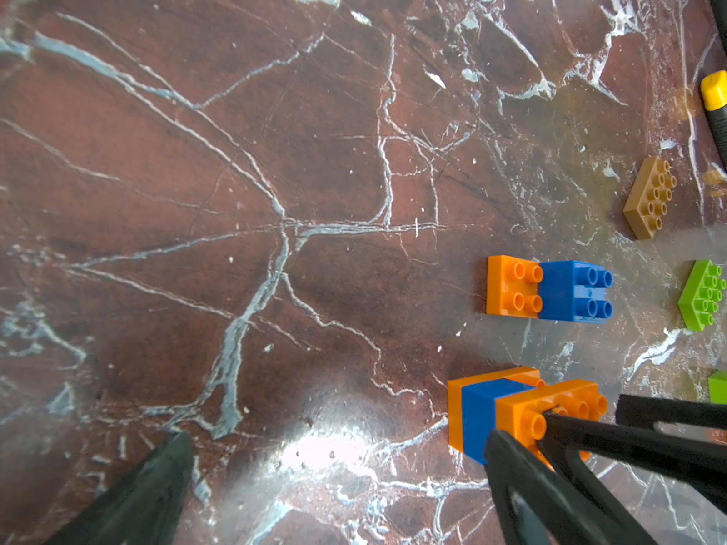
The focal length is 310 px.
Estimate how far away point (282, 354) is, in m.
0.125
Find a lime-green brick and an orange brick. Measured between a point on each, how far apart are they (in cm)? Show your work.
Lime-green brick: pixel (694, 311), depth ≈ 27.7 cm
Orange brick: pixel (515, 277), depth ≈ 16.8 cm
Gap in the image plane ≈ 23.0 cm
Depth gap = 27.7 - 16.8 = 10.9 cm
Straight-line distance = √(gap in the image plane² + depth gap²) = √(23.0² + 10.9²) = 25.5 cm
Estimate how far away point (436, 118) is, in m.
0.167
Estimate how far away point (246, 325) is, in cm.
12.0
